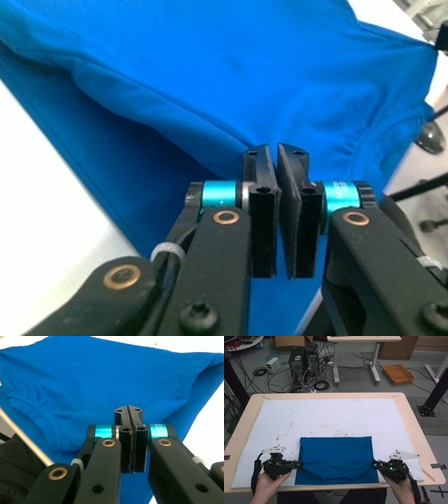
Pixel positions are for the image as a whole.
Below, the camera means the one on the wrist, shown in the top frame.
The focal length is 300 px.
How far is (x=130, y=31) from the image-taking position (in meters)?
0.197

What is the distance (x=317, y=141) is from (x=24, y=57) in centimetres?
17.9

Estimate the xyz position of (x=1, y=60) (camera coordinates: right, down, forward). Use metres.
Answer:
(-0.105, -0.051, 0.151)

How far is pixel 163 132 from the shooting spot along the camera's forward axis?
0.151 meters

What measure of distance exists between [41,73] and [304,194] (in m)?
0.143

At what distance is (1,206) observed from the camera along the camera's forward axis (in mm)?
125

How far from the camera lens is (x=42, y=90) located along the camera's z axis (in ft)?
0.506

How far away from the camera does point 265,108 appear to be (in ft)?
0.700

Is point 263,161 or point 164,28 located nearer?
point 263,161

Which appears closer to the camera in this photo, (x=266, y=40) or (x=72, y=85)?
(x=72, y=85)

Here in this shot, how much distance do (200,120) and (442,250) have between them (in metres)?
1.527

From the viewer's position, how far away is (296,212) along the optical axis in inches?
3.37

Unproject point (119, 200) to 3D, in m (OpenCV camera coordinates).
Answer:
(-0.048, 0.015, 0.144)

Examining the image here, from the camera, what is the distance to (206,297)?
51 millimetres

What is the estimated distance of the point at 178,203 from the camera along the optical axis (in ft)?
0.506

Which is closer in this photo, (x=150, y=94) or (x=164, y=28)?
(x=150, y=94)

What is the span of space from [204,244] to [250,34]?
0.753ft
